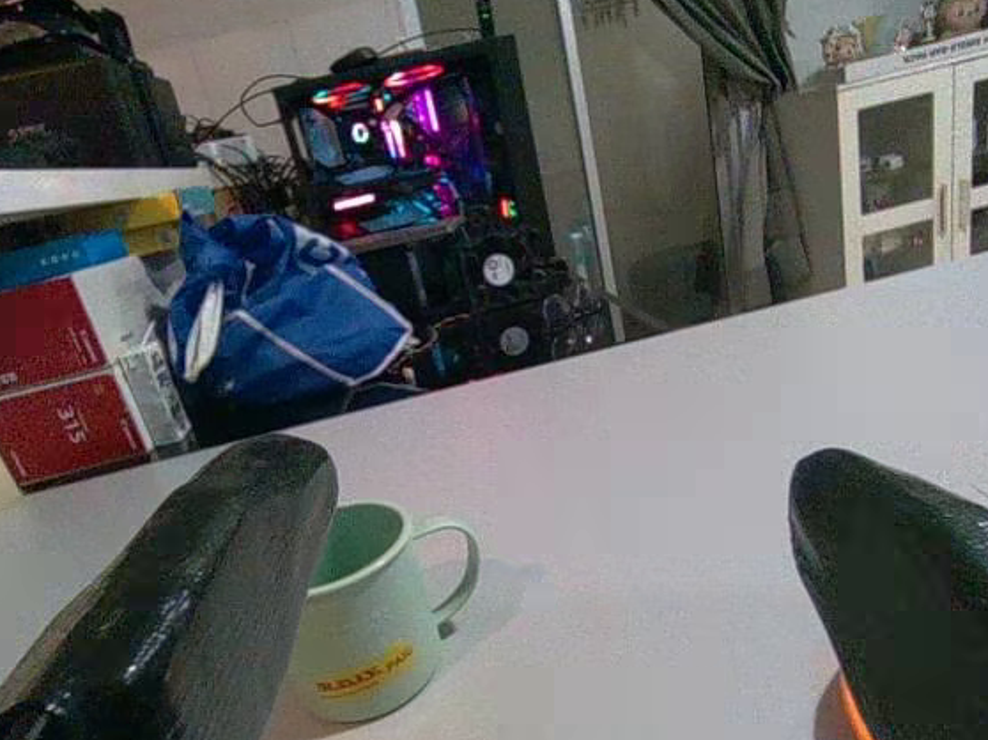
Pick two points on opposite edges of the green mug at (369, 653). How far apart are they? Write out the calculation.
True size: about 9.6 cm
Opposite edges: (345, 723), (414, 524)
Size in the image = sqrt((414 - 345)^2 + (723 - 524)^2) = 211 px
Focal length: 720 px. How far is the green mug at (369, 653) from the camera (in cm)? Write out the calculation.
Depth = focal length * true size / size in the image = 720 * 9.6 / 211 = 32.8 cm
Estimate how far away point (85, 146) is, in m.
0.897
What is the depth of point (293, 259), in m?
0.869
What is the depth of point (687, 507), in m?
0.440
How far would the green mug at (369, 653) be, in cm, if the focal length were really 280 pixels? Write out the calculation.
Depth = focal length * true size / size in the image = 280 * 9.6 / 211 = 12.7 cm
